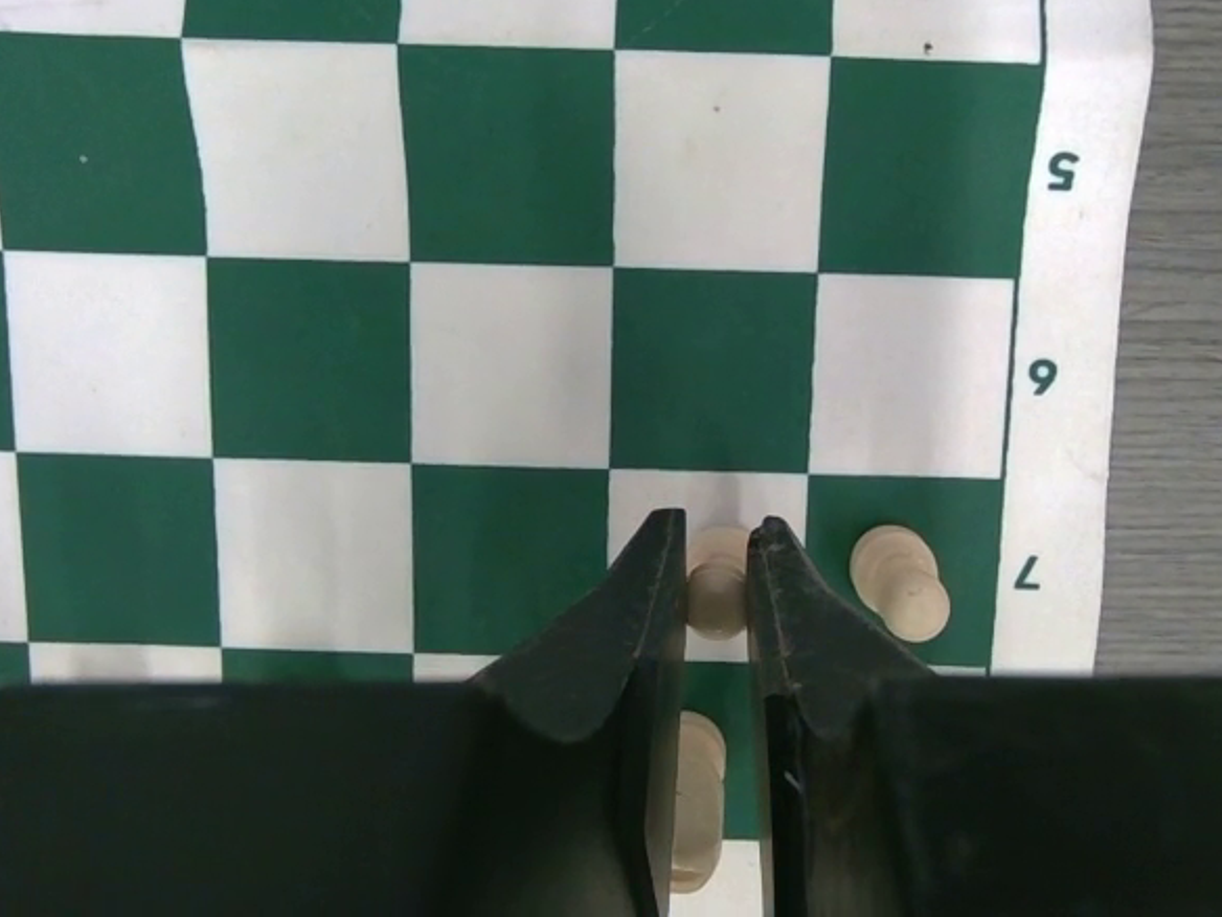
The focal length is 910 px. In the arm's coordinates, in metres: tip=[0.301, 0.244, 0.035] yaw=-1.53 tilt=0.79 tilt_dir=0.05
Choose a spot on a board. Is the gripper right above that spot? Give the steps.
Board: at (432, 237)
Where the gripper would land: (716, 512)
Error right in the picture ≈ -0.051 m
Error up in the picture ≈ 0.051 m
Picture right, in the arm's axes = (cos(yaw), sin(yaw)) = (cos(-1.53), sin(-1.53)) = (0.041, -0.999)
Picture up, in the arm's axes = (-sin(yaw), cos(yaw)) = (0.999, 0.041)
Move = error right × picture right + error up × picture up = -0.051 × (0.041, -0.999) + 0.051 × (0.999, 0.041) = (0.049, 0.053) m
Target = tip + move = (0.301, 0.244) + (0.049, 0.053) = (0.350, 0.297) m
Distance to move = √(0.049² + 0.053²) = 0.072 m
Lined up (within 0.02 m)? 0.072 ≥ 0.02, so no
